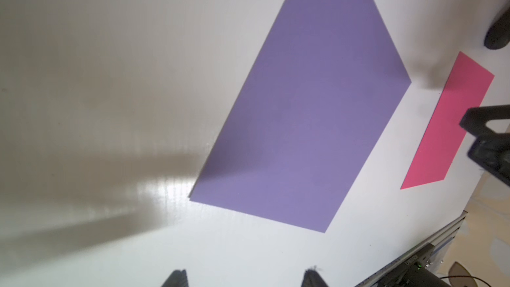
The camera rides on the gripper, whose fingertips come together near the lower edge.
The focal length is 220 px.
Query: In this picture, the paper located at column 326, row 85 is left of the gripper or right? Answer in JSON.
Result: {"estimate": "right"}
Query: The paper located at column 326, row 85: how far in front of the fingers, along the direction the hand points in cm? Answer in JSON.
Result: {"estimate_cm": 8.0}
